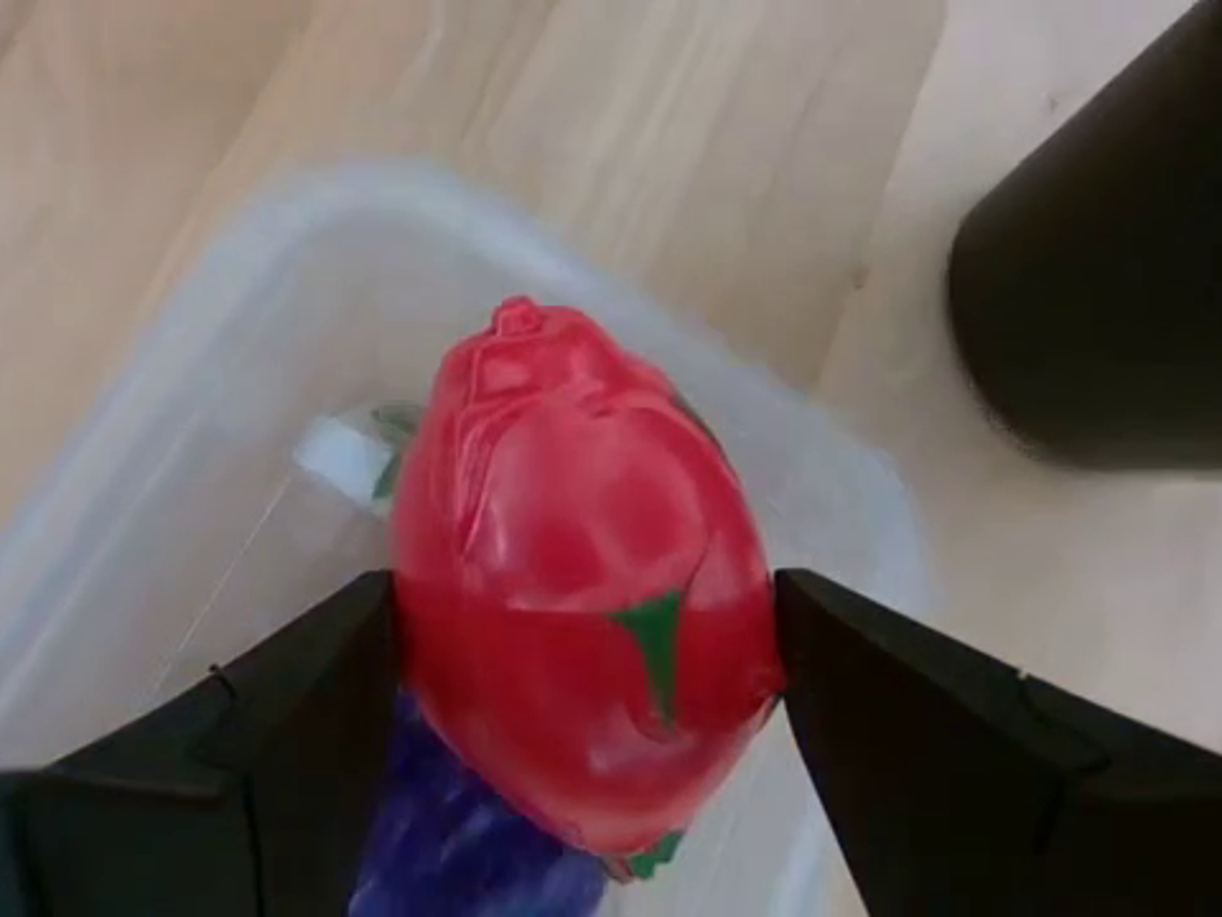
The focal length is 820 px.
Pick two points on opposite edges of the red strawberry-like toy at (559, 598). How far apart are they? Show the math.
Physical span: about 4.5 cm
Edges: (447, 739), (699, 423)
Apparent span = sqrt((699 - 447)^2 + (739 - 423)^2) = 404 px
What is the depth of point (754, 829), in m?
0.173
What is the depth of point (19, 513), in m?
0.151
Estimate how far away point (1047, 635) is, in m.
0.198
